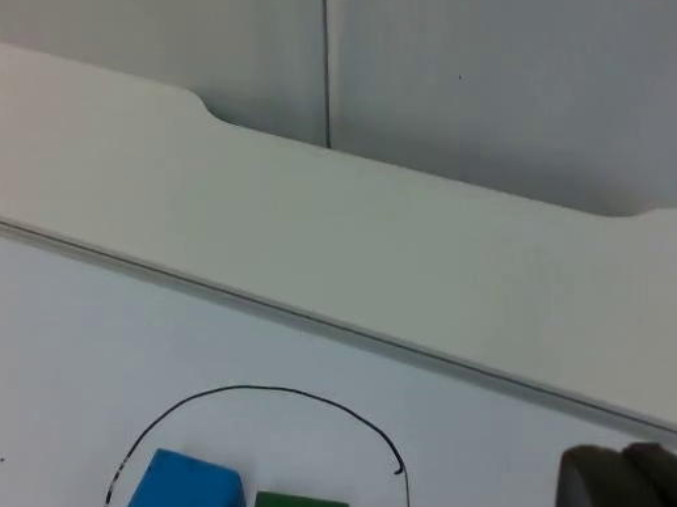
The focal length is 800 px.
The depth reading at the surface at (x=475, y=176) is 69.8 cm.
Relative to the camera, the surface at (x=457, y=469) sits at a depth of 48.7 cm.
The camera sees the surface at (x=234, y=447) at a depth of 49.6 cm.
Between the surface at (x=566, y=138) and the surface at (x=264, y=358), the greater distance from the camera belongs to the surface at (x=566, y=138).
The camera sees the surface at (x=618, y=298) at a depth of 57.7 cm.
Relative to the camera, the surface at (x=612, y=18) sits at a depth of 54.3 cm.
